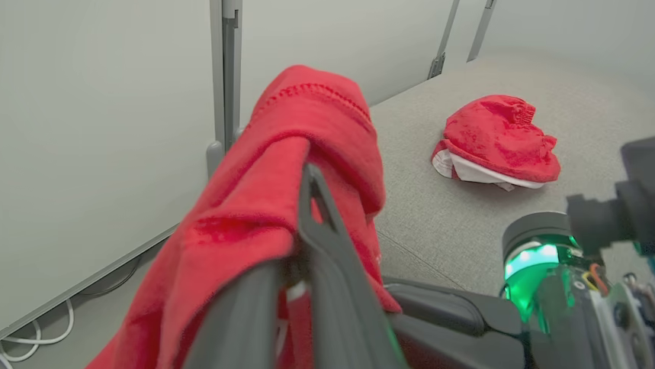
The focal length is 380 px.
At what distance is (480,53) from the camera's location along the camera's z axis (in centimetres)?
144.8

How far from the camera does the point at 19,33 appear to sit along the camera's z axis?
0.40 meters

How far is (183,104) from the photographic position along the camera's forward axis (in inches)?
25.77

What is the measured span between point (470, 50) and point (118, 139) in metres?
1.37

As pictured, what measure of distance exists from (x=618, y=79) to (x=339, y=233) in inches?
50.93

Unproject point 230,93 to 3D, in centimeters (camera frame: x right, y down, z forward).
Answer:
(-19.9, -18.6, 74.0)

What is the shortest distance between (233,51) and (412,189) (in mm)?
430

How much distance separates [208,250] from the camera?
0.237 ft

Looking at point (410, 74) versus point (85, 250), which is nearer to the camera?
point (85, 250)

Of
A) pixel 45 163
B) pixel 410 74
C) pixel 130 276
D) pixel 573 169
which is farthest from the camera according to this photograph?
pixel 410 74

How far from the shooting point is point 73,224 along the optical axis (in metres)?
0.58

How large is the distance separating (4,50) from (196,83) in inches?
11.70

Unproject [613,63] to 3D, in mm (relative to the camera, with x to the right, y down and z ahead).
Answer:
(888, -375, 1169)

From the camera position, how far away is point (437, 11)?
135.4 cm

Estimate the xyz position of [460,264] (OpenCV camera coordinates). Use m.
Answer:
(0.151, 0.090, 0.447)

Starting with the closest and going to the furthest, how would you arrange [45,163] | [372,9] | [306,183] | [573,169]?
[306,183]
[45,163]
[573,169]
[372,9]

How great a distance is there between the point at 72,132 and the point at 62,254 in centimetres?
21.9

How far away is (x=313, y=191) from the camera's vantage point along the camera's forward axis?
89mm

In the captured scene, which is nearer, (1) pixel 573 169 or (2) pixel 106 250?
(1) pixel 573 169

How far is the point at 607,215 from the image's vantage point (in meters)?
0.10

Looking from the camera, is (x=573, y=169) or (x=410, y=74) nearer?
(x=573, y=169)

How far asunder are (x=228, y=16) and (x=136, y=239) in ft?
1.52

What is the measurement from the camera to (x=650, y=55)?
1094 millimetres
